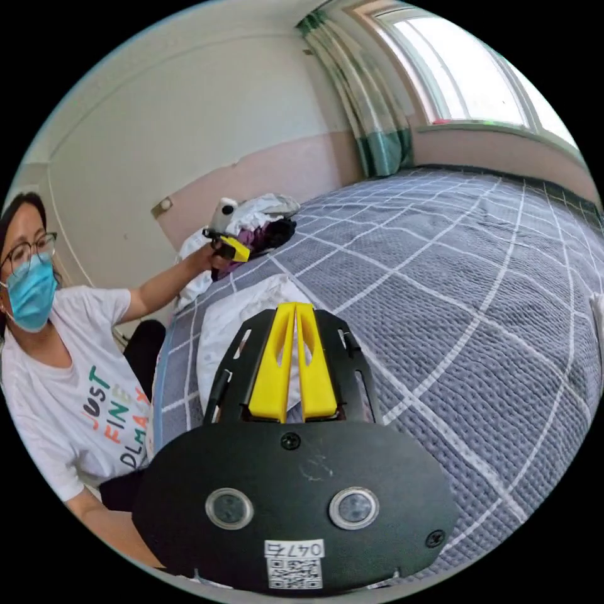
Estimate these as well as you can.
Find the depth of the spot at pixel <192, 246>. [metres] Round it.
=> 0.59 meters.
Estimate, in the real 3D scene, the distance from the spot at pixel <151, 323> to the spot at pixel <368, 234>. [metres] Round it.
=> 0.78 meters.
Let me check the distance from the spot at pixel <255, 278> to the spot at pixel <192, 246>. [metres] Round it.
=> 0.36 meters.
